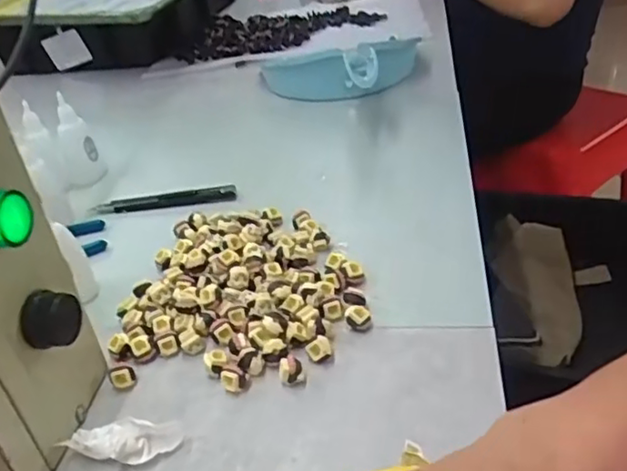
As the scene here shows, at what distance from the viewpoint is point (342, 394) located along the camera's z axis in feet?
1.217

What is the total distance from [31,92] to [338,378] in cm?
75.8

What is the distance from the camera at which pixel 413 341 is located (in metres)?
0.400

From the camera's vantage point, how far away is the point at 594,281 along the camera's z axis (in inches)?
34.91

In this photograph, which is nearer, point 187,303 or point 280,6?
point 187,303

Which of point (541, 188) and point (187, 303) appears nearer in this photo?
point (187, 303)

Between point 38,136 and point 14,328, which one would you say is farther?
point 38,136

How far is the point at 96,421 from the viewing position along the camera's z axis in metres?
0.375

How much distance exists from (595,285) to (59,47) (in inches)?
34.19

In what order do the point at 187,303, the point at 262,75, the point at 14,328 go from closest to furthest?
the point at 14,328 < the point at 187,303 < the point at 262,75

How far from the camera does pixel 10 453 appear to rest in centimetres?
31.2

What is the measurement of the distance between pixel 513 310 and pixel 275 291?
442mm

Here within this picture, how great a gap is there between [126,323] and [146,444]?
0.361 ft

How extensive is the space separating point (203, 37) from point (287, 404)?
2.363 feet

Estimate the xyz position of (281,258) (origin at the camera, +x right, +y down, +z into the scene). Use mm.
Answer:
(-24, 17, 459)

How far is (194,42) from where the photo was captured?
950 mm

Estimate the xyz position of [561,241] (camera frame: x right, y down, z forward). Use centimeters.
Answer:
(34.4, 0.9, 88.1)

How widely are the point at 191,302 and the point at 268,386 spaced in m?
0.086

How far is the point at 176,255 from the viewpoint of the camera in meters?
0.495

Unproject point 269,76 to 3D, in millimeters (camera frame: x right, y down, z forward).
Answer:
(-55, -197, 783)

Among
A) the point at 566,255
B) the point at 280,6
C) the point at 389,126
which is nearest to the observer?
the point at 389,126

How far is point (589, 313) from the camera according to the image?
0.890 m

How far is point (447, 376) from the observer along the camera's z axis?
1.225 ft
